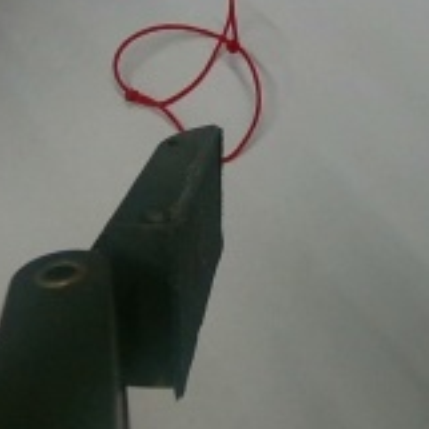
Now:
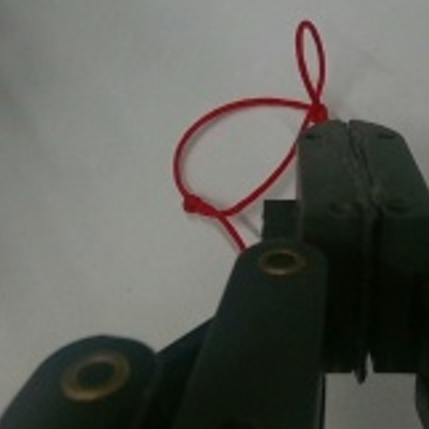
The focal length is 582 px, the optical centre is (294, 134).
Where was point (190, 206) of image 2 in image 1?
[131, 97]
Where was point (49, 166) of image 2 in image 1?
[16, 67]
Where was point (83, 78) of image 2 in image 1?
[49, 8]
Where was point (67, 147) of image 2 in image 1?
[34, 55]
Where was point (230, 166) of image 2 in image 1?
[165, 75]
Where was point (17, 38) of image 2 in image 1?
out of view
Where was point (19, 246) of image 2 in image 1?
out of view
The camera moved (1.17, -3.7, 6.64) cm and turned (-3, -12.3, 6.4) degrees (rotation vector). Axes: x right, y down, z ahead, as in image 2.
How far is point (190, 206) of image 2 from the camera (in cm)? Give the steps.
In image 1: (131, 97)
Lens distortion: small
With the camera's turn undone = (131, 97) rotated by (3, 12.3, -6.4) degrees = (255, 79)
Shift in y = 79 − 206 = -127 px
Pixels from centre = 79 − 134 = -55 px
Depth = (focal length × move down − pixels from centre × move ahead) ÷ shift = (582 × (-3.7) − (-55) × 6.64) ÷ (-127) = (-2153.4 − (-365.2)) ÷ (-127) = -1788.2 ÷ (-127) = 14.1 cm
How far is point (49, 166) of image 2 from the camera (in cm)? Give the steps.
In image 1: (16, 67)
Lens distortion: small
With the camera's turn undone = (16, 67) rotated by (3, 12.3, -6.4) degrees = (149, 65)
Shift in y = 65 − 166 = -101 px
Pixels from centre = 65 − 134 = -69 px
Depth = (focal length × move down − pixels from centre × move ahead) ÷ shift = (582 × (-3.7) − (-69) × 6.64) ÷ (-101) = (-2153.4 − (-458.16)) ÷ (-101) = -1695.24 ÷ (-101) = 16.8 cm
